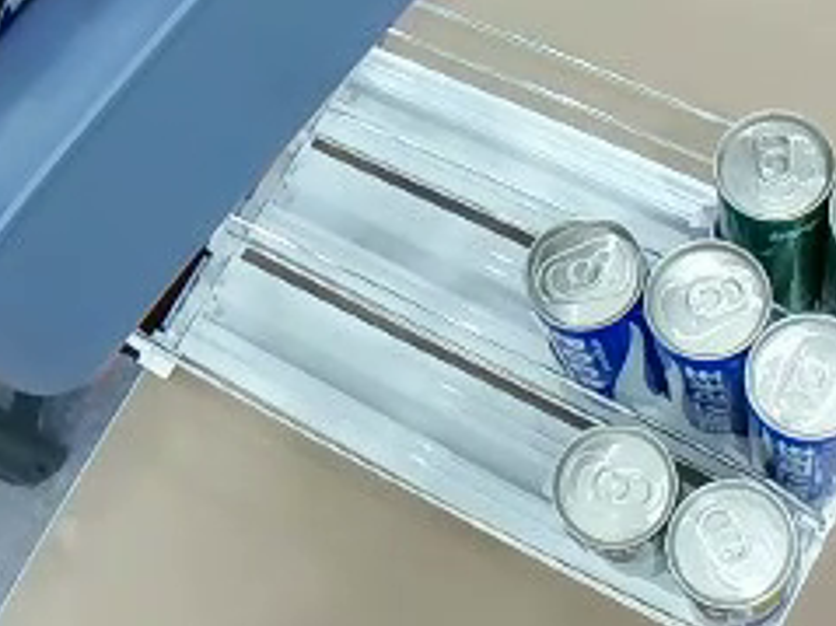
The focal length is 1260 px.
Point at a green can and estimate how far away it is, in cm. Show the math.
Pixel: (771, 162)
Endpoints: (720, 203), (825, 216)
Span in the image = √((825 − 720)² + (216 − 203)²) = 106 px
Physical span ≈ 4.4 cm
Depth = focal length × physical span / span in the image = 1260 × 4.4 / 106 = 52.3 cm
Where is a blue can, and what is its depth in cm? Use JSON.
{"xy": [809, 372], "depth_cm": 48.2}
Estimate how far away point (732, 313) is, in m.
0.499
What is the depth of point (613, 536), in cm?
49.7
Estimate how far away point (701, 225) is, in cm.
65.8
